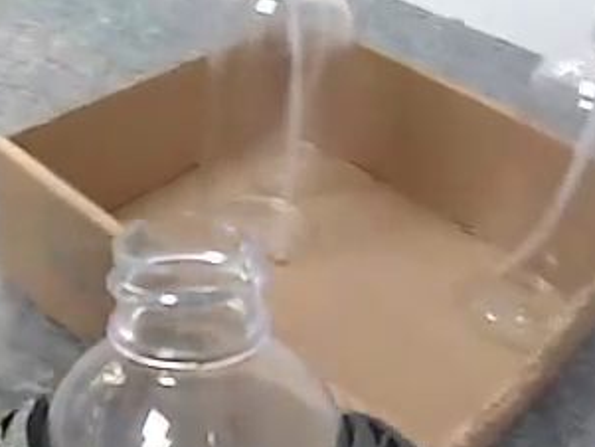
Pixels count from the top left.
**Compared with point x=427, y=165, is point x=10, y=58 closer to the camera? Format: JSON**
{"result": false}

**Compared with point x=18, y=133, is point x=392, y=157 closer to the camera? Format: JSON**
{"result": false}

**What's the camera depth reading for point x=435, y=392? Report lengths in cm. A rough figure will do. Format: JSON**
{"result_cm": 34}

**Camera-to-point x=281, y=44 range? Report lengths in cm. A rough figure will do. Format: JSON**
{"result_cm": 33}

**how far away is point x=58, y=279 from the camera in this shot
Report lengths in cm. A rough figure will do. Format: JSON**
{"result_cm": 32}

